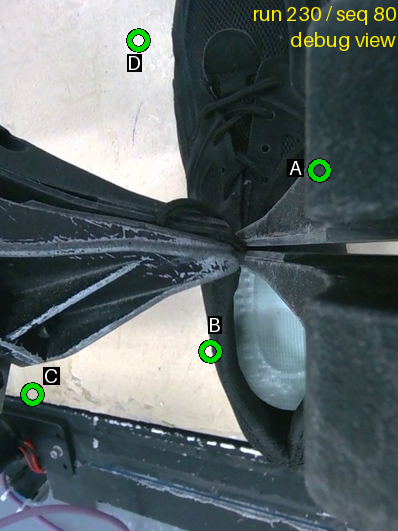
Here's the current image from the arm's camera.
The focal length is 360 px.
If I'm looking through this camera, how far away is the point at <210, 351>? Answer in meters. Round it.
0.31
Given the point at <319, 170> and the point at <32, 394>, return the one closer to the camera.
point at <319, 170>
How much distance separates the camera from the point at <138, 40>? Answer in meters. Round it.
0.25
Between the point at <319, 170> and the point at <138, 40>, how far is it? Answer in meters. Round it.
0.27
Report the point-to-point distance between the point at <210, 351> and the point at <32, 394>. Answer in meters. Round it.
0.24
